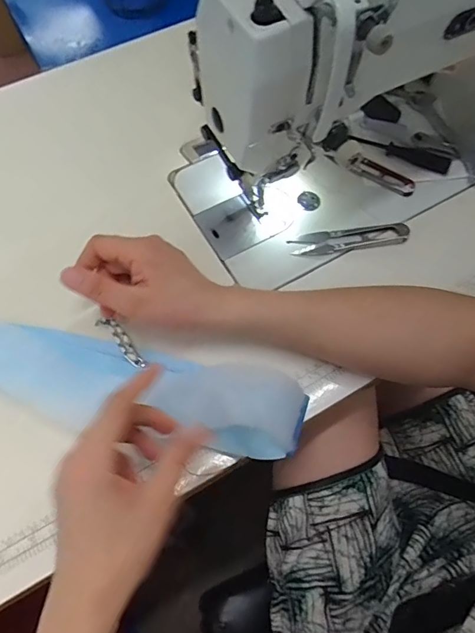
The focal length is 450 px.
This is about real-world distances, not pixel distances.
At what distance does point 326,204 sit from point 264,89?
19.5 cm

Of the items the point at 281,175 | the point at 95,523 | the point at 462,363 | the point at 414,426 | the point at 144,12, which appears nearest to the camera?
the point at 95,523

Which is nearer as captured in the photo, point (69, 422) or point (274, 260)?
point (69, 422)

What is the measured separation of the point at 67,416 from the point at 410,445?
0.390 meters

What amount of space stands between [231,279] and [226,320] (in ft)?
0.257

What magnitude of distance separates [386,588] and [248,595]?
225 mm

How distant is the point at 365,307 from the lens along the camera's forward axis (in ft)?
1.209

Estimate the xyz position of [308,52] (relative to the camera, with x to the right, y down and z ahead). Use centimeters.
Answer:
(4.5, -16.7, 28.7)

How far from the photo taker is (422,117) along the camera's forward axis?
0.501 metres

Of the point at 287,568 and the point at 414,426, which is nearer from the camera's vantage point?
the point at 287,568

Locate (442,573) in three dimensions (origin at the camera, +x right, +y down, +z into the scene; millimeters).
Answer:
(200, 249, 439)

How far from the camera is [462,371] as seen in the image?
35.9 cm

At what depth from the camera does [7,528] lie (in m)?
0.358

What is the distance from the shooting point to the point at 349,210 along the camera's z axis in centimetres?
47.5

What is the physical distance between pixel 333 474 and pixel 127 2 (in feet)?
2.708

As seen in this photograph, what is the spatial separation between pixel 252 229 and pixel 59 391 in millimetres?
242

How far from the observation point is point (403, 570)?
0.456 meters

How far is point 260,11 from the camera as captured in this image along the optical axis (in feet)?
0.865

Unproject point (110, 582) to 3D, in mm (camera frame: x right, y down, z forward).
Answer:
(-73, 154, 261)

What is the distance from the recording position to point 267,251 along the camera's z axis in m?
0.456

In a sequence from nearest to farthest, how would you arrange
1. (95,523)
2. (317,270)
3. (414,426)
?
(95,523)
(317,270)
(414,426)

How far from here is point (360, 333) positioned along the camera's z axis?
1.211ft

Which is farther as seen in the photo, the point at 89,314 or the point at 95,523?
the point at 89,314
